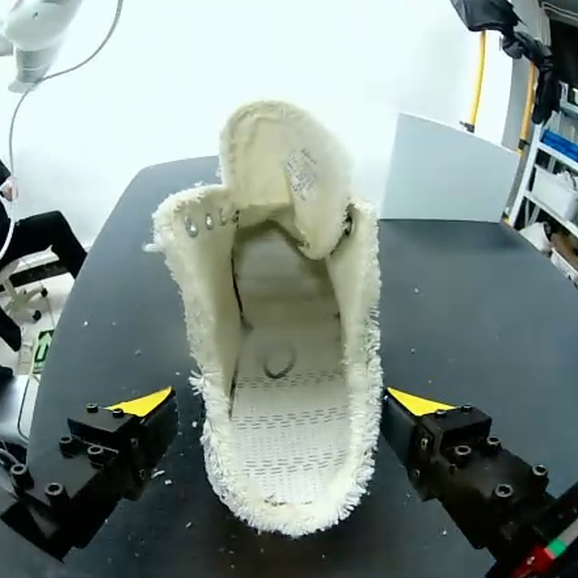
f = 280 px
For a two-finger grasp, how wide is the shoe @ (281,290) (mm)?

77

